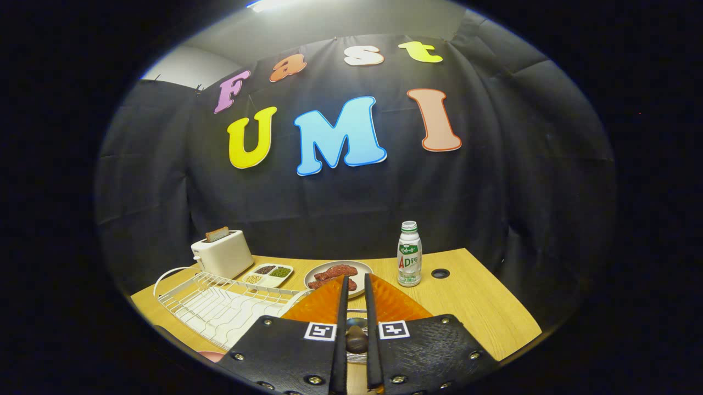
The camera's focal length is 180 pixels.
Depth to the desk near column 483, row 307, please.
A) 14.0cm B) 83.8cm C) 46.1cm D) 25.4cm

D) 25.4cm

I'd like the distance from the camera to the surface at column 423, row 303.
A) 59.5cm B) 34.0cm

B) 34.0cm

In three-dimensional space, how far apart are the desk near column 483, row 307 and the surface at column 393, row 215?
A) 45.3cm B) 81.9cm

A) 45.3cm

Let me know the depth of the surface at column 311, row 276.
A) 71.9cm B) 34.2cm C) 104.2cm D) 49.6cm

D) 49.6cm

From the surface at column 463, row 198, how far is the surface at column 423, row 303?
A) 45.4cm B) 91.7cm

A) 45.4cm

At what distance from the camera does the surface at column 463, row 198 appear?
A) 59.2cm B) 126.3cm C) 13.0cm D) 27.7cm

A) 59.2cm

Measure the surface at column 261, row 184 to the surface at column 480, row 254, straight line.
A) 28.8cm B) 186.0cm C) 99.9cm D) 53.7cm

C) 99.9cm

